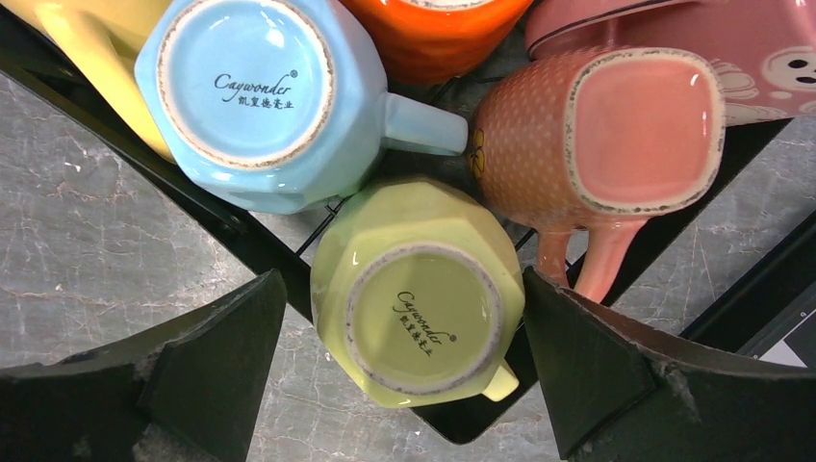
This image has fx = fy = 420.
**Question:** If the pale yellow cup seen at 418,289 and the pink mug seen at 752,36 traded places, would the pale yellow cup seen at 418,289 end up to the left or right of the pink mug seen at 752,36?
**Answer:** right

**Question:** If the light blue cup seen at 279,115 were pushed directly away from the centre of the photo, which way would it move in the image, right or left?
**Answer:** left

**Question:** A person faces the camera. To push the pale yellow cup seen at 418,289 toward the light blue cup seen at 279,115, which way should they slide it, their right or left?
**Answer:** right

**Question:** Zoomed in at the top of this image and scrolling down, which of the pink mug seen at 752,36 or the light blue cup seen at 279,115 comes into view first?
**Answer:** the pink mug

